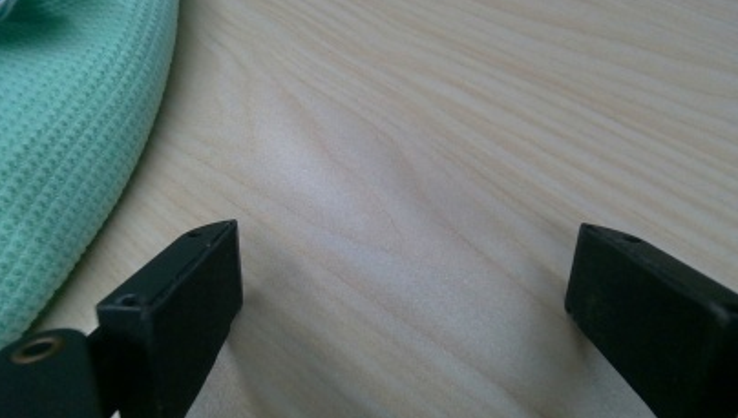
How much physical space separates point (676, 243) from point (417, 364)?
0.266ft

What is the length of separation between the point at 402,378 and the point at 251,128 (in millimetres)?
89

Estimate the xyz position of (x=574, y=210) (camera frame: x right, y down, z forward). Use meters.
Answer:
(0.060, 0.001, 0.116)

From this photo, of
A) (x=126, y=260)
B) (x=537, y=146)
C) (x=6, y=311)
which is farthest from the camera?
(x=537, y=146)

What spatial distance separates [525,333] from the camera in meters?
0.099

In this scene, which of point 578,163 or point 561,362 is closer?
point 561,362

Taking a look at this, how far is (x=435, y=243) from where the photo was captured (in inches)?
4.35

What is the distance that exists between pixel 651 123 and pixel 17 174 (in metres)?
0.176

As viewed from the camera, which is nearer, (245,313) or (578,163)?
(245,313)

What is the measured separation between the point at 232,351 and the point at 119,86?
0.072 meters

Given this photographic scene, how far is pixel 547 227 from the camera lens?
11.3 centimetres

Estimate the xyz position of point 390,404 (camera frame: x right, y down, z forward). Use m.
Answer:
(0.005, 0.045, 0.091)

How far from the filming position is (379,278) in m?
0.106

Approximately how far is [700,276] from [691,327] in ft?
0.034

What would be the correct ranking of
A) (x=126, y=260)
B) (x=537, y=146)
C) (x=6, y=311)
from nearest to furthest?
(x=6, y=311) < (x=126, y=260) < (x=537, y=146)

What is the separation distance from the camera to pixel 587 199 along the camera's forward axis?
4.65 inches

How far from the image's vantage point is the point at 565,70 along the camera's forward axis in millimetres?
144

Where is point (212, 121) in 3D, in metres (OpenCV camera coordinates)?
(-0.052, -0.029, 0.131)

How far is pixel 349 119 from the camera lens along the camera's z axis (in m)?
0.132

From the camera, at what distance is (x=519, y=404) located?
0.091 meters

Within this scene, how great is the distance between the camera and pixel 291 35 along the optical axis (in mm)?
151

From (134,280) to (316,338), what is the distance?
0.049m

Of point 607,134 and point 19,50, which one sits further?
point 607,134
